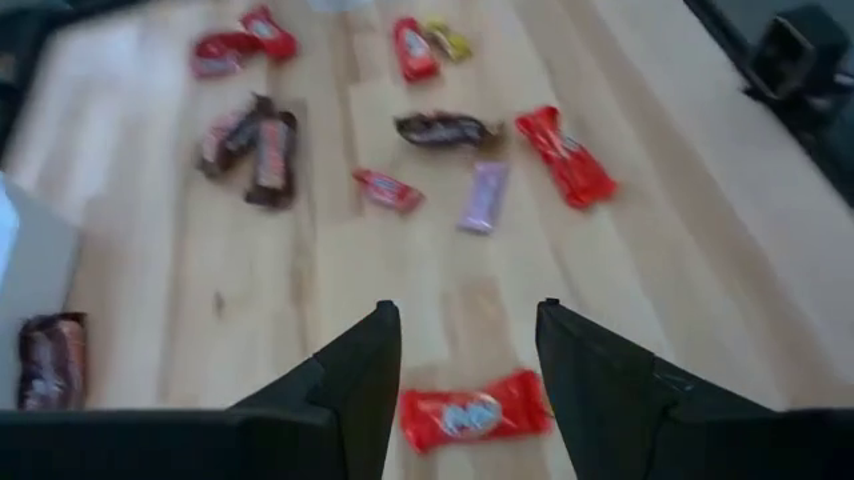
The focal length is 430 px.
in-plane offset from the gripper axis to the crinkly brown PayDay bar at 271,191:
left by 14.4 centimetres, then down by 2.6 centimetres
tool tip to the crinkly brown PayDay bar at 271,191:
29.4 centimetres
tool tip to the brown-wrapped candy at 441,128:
26.2 centimetres
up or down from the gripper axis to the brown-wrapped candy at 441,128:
up
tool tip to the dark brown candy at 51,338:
36.8 centimetres
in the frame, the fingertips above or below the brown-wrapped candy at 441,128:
below
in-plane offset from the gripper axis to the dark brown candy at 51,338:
left by 29.6 centimetres, then down by 12.1 centimetres
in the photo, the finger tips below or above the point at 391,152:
below
